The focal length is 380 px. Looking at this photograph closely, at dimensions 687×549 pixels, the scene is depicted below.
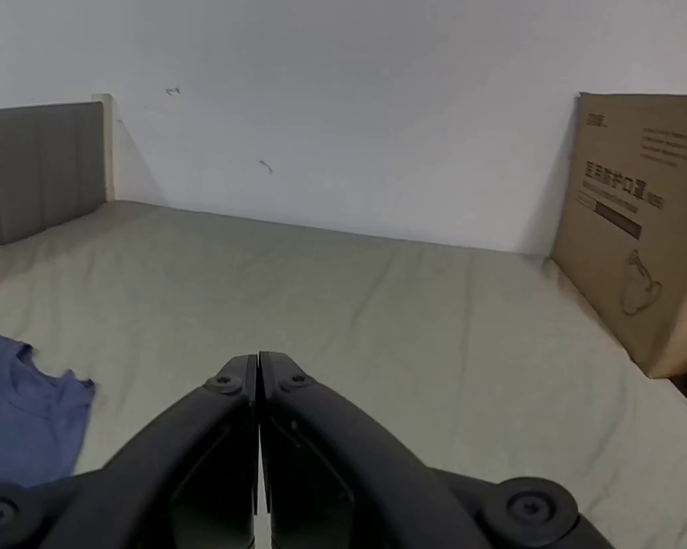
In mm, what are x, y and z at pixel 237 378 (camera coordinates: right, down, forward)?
(-26, 28, 95)

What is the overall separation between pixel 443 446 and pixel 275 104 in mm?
961

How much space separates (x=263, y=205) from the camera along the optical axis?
3.761 ft

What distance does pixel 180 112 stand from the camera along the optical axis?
3.413ft

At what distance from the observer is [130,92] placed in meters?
1.022

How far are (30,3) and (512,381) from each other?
1983 mm

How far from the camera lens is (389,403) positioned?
51.1cm

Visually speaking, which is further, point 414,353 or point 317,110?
point 317,110

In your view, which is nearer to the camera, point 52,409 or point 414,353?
point 52,409

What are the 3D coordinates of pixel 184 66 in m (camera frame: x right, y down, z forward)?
(-0.486, -0.641, 0.977)

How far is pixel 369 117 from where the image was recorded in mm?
1004

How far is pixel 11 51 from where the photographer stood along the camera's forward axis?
961 millimetres

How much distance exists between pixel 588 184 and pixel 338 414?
108.7cm

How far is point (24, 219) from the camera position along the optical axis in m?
0.768

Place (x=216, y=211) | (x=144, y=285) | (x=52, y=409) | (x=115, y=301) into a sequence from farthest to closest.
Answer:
(x=216, y=211) → (x=144, y=285) → (x=115, y=301) → (x=52, y=409)

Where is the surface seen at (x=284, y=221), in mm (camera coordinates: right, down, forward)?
(-183, -165, 1165)

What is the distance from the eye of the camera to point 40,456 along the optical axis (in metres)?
0.301

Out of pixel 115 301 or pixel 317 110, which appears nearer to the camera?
pixel 115 301

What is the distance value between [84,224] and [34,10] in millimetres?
1015

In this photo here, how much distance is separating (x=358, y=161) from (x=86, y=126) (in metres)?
0.877

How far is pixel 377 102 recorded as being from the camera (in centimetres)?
98.4

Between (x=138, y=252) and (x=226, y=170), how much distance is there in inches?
16.98

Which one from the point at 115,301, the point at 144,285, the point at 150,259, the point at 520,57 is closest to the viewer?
the point at 115,301
